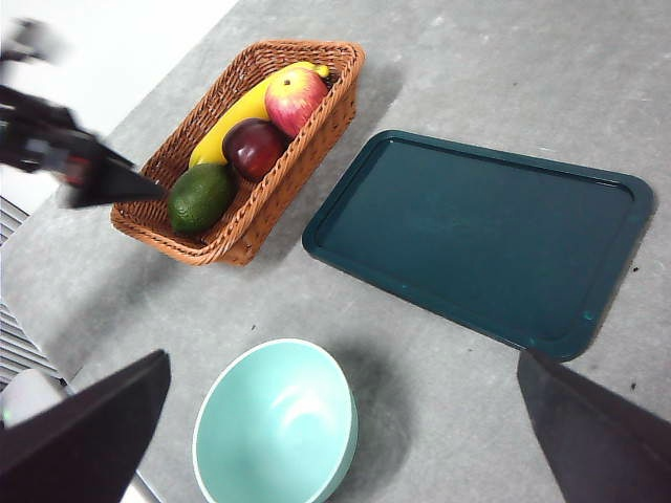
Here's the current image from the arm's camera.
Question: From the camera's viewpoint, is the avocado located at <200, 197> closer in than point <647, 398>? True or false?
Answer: false

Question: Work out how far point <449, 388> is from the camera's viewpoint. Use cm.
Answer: 34.1 cm

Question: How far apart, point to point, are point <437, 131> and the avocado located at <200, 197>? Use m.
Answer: 0.254 m

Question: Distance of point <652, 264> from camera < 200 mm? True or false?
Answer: false

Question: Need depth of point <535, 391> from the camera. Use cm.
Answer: 11.2 cm

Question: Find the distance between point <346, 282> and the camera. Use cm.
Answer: 42.5 cm

